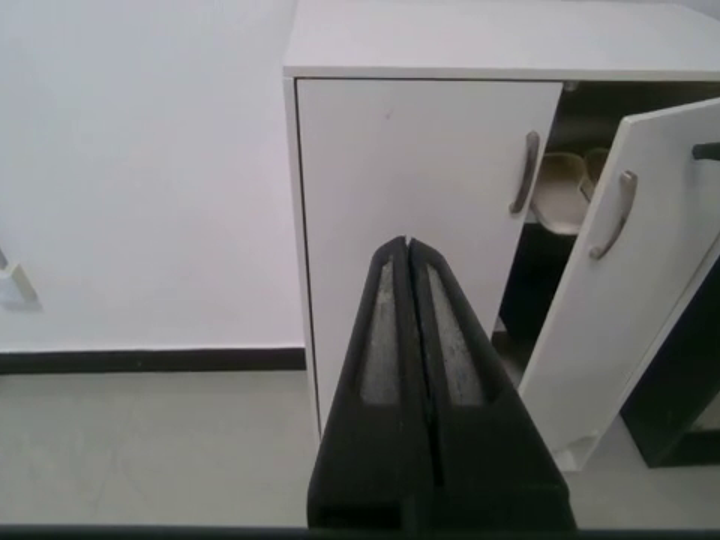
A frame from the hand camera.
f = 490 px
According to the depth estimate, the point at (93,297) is 92 centimetres from the camera.
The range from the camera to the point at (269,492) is 88 centimetres.
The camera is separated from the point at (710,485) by 91 centimetres.
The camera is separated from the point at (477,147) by 45 centimetres.
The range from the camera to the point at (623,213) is 45 centimetres.
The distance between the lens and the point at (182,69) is 65 centimetres.
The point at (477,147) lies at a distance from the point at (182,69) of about 43 centimetres.
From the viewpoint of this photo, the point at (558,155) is 64 centimetres away.
